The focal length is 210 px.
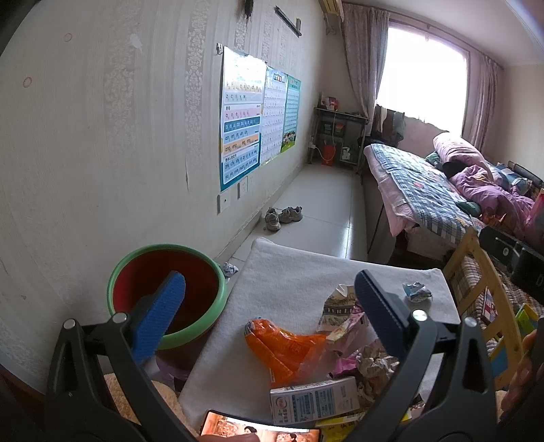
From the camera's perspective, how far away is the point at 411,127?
2206 millimetres

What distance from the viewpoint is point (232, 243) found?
1.07 meters

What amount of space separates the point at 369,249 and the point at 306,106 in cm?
150.3

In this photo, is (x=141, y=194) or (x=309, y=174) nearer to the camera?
(x=141, y=194)

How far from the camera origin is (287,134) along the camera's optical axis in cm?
154.1

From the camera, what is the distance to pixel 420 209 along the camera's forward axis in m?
0.64

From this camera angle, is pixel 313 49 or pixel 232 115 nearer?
pixel 232 115

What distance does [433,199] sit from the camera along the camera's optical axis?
0.79 m

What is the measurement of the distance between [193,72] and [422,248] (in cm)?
101.0

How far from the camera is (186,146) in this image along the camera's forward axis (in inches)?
22.78

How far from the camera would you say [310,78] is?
1.75 m

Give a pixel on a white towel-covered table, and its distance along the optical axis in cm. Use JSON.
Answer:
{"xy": [292, 275], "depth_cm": 42.6}

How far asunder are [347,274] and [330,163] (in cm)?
235.7

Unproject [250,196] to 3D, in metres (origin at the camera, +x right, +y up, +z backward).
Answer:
(-0.113, 0.103, -1.172)

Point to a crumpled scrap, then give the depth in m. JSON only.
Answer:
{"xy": [231, 269], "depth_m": 0.977}

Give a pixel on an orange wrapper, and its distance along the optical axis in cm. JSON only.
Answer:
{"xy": [282, 349], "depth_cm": 25.0}

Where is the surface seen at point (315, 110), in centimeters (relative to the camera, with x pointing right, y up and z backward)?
(56.7, 131.4, -236.6)

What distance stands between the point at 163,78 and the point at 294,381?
0.68 m

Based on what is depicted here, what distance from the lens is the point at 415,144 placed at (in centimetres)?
228.0

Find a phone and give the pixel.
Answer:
(258, 430)

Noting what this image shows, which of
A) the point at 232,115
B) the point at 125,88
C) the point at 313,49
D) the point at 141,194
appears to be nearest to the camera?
the point at 125,88

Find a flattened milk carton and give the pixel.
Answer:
[314, 401]
